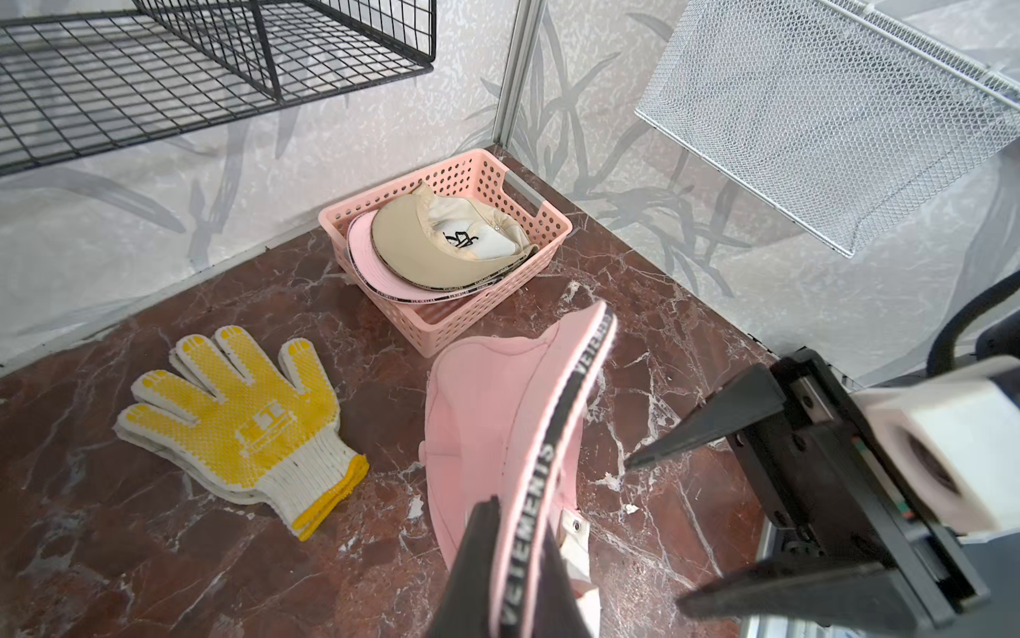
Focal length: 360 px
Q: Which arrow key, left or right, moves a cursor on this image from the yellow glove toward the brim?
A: Right.
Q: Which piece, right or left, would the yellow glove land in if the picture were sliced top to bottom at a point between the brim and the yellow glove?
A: Left.
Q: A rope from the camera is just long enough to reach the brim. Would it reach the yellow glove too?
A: No.
